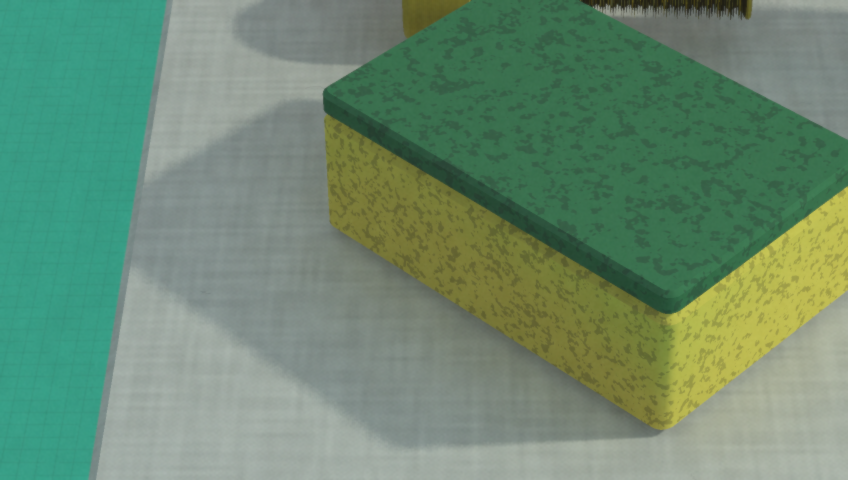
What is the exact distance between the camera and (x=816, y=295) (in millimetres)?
518

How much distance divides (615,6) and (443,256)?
0.336 ft

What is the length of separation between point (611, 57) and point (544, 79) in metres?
0.017

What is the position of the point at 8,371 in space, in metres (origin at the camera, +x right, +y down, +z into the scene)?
(-0.291, 0.092, 1.737)

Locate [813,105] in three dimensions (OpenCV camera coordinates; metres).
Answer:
(0.091, -0.032, 0.582)

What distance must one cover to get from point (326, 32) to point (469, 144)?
0.108 meters

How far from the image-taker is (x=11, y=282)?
1.811 meters

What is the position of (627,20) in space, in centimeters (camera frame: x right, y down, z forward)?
(5.0, -5.4, 61.1)

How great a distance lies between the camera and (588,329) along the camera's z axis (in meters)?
0.497

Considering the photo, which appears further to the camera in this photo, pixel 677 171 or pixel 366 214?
pixel 366 214

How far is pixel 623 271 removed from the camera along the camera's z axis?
0.480m

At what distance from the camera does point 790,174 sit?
1.645ft

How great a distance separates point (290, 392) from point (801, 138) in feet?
0.385

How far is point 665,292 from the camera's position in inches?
18.69

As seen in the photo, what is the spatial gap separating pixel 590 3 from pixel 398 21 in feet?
0.163

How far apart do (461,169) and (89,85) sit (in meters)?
1.522

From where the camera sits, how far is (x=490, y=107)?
521mm

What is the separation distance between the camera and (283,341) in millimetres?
522

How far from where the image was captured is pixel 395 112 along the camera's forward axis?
52.0 centimetres

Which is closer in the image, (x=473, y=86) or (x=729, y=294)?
(x=729, y=294)
